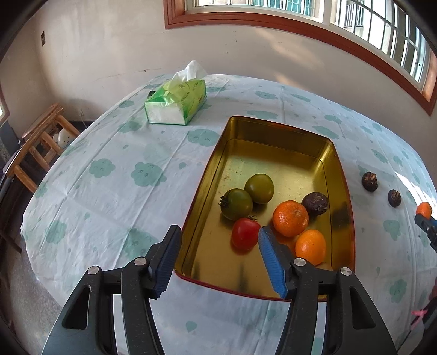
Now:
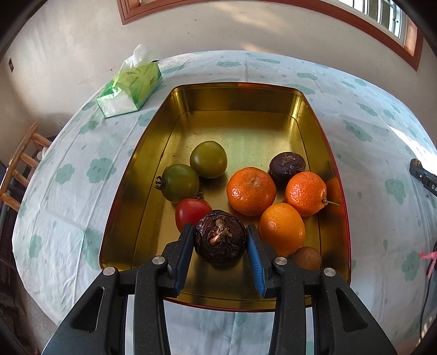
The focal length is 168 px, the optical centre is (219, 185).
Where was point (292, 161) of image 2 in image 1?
[321, 201]
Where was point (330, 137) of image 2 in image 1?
[346, 181]
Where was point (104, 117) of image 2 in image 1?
[148, 121]
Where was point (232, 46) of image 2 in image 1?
[266, 74]
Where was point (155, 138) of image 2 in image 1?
[214, 160]
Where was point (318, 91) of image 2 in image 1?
[341, 136]
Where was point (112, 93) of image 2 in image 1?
[163, 102]
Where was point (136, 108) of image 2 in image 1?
[184, 122]
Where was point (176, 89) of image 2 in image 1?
[232, 118]
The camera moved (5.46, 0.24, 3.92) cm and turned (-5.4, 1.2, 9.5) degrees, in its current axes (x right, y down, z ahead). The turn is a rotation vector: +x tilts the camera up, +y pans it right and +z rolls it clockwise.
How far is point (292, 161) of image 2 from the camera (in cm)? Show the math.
In image 1: (321, 201)
Lens distortion: too large to triangulate
Depth ≈ 14.8 cm
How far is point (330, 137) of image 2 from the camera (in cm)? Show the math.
In image 1: (346, 181)
Lens distortion: too large to triangulate
Depth ≈ 19.9 cm
